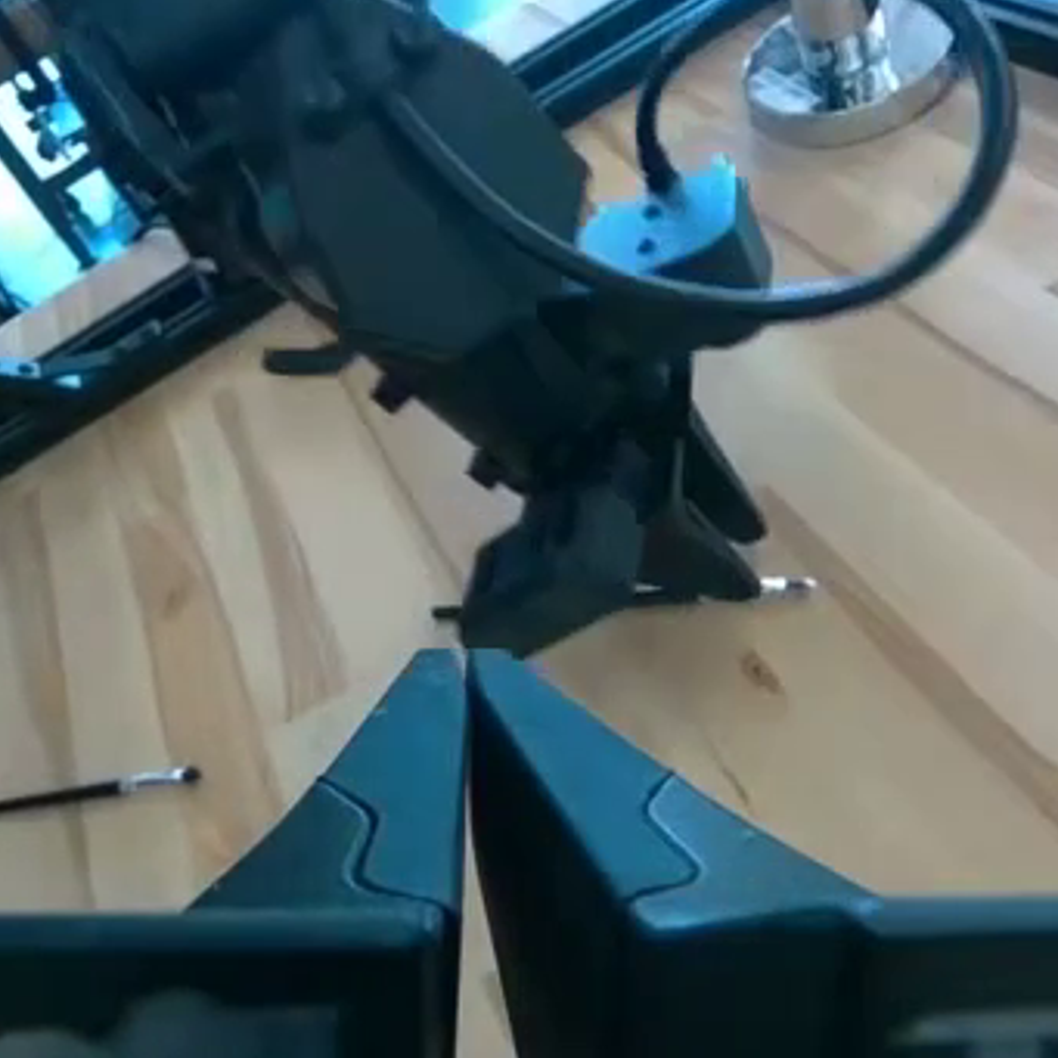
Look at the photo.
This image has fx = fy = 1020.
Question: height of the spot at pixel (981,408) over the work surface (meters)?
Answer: 0.000 meters.

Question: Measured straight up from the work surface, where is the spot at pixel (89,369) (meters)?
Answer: 0.025 meters.

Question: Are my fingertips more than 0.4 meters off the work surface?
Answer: No.

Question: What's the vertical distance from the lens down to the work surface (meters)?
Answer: 0.316 meters.

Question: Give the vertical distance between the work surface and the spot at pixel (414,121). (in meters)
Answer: 0.217 meters.

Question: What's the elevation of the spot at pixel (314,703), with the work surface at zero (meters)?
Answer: 0.000 meters.

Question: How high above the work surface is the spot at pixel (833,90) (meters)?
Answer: 0.017 meters.

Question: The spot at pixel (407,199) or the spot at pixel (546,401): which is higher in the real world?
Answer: The spot at pixel (407,199).

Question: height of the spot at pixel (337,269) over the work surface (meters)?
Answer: 0.202 meters.

